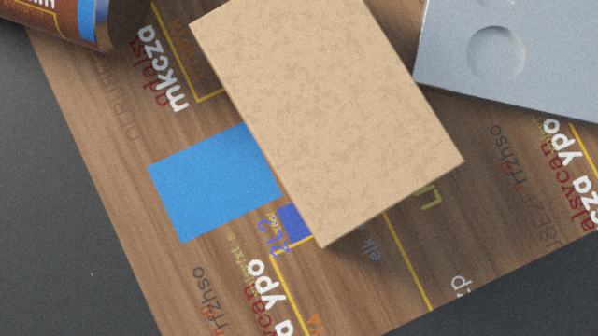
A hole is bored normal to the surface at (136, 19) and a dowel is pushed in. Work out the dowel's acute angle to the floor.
0 deg

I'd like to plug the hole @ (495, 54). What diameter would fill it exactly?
3.1 cm

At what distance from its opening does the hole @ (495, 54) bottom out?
0.4 cm

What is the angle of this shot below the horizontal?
84 deg

